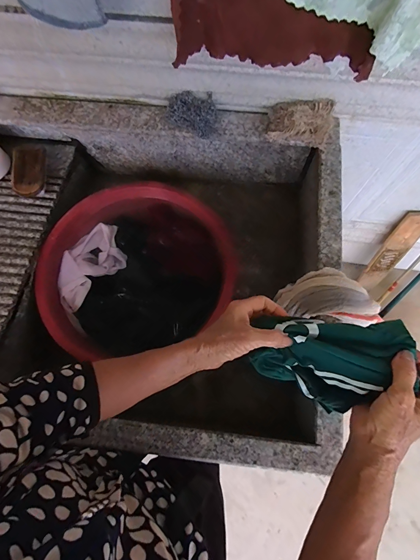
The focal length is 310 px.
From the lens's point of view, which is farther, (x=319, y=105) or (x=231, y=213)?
(x=231, y=213)

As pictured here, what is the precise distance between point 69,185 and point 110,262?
0.207 metres

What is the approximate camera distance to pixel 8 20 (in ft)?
1.544

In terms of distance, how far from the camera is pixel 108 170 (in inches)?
30.70

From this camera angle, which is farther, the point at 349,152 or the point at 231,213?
the point at 231,213

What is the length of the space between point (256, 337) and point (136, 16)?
1.583 ft

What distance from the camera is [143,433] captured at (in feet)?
1.407

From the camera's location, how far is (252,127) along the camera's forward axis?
571 mm

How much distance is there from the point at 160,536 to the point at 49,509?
0.099 metres

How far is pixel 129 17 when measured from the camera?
442 mm

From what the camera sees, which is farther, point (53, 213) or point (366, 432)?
point (53, 213)

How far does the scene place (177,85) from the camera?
545 millimetres

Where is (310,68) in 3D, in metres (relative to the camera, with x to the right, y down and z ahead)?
(0.155, -0.328, 0.476)

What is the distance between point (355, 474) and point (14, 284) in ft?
1.933

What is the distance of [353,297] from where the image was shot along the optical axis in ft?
1.448

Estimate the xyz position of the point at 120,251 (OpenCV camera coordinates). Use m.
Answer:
(-0.189, -0.059, 0.646)

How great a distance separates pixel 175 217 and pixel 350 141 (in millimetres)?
389

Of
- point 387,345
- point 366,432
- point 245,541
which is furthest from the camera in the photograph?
point 245,541

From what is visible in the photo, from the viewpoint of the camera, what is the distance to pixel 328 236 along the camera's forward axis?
504mm

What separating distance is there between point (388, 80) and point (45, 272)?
682 mm

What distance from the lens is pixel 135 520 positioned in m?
0.281

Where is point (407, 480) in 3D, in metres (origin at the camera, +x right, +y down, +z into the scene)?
(0.694, 0.706, 1.081)

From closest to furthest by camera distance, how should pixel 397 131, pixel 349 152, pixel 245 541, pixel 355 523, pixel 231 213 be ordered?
pixel 355 523
pixel 397 131
pixel 349 152
pixel 231 213
pixel 245 541
